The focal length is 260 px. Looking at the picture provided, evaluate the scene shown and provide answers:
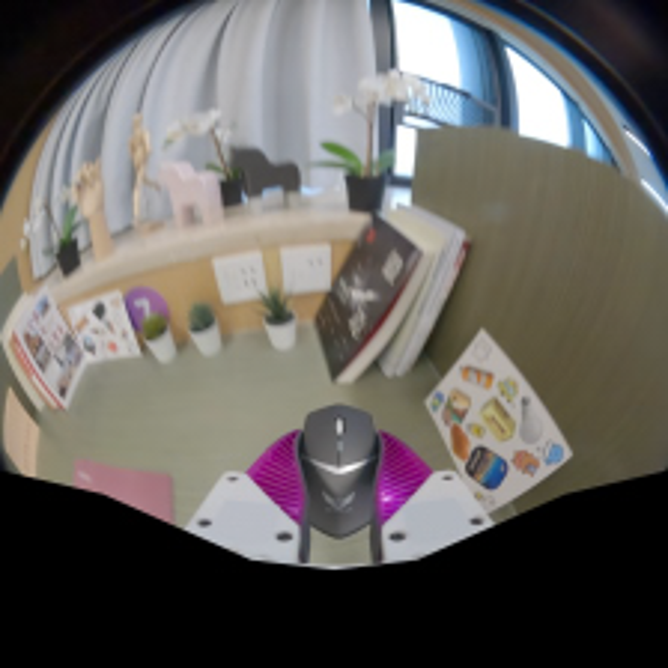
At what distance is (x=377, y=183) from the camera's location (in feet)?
1.363

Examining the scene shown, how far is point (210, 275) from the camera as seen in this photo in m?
0.429

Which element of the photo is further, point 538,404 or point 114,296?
point 114,296

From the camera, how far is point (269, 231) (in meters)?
0.411

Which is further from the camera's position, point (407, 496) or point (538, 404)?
point (538, 404)

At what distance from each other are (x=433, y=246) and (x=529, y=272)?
4.95 inches

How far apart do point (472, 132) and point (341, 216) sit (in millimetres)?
282

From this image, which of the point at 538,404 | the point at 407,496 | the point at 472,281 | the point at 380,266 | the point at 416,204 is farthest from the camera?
the point at 416,204

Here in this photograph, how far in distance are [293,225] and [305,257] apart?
6.4 cm

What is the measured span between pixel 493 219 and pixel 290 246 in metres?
0.326

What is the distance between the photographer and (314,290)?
49.8 centimetres

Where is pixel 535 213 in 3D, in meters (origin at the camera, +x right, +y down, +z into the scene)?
(0.205, -0.123, 0.183)

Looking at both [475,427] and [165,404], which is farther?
[165,404]

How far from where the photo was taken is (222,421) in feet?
1.164

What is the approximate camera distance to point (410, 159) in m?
0.852

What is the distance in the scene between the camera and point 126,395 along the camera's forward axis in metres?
0.371

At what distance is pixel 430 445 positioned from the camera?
327mm

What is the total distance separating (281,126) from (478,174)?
2.182ft

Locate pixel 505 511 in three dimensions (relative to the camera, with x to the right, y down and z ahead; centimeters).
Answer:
(23.3, 24.3, 22.7)

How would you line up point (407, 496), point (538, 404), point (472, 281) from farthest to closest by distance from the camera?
point (472, 281) > point (538, 404) > point (407, 496)

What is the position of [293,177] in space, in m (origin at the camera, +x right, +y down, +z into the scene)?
(-0.080, -0.305, 0.442)

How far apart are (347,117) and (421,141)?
42.6 cm

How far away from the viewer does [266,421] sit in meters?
0.360
